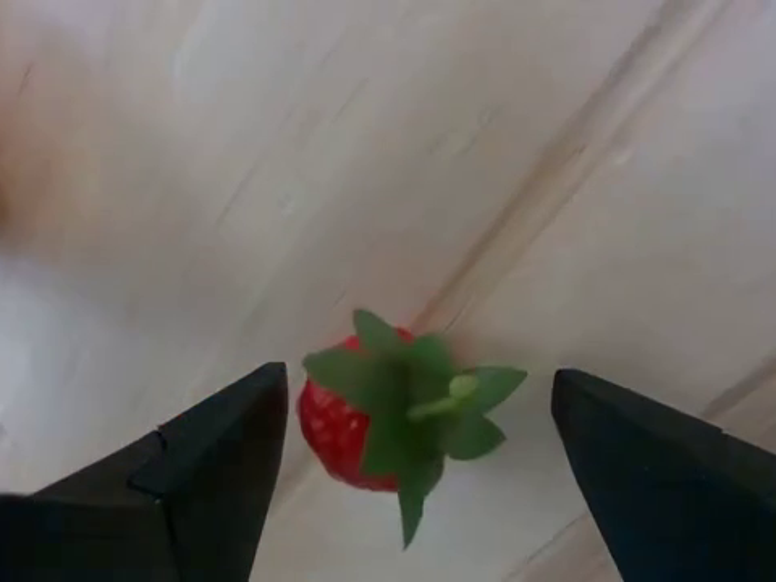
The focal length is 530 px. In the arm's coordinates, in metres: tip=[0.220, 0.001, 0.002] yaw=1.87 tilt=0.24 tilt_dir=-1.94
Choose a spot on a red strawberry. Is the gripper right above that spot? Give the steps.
Red strawberry: at (333, 425)
Going straight down, the gripper lands at: (424, 387)
Error right in the picture: about -0.016 m
Error up in the picture: about -0.004 m
Picture right, in the arm's axes = (cos(yaw), sin(yaw)) = (cos(1.87), sin(1.87)) = (-0.295, 0.956)
Picture up, in the arm's axes = (-sin(yaw), cos(yaw)) = (-0.956, -0.295)
Move = error right * picture right + error up * picture up = -0.016 * (-0.295, 0.956) + (-0.004) * (-0.956, -0.295) = (0.009, -0.014) m
Target = tip + move = (0.220, 0.001) + (0.009, -0.014) = (0.229, -0.013) m
Distance to move = sqrt(0.009^2 + (-0.014)^2) = 0.017 m
Lined up (within 0.02 m)? 0.017 < 0.02, so yes
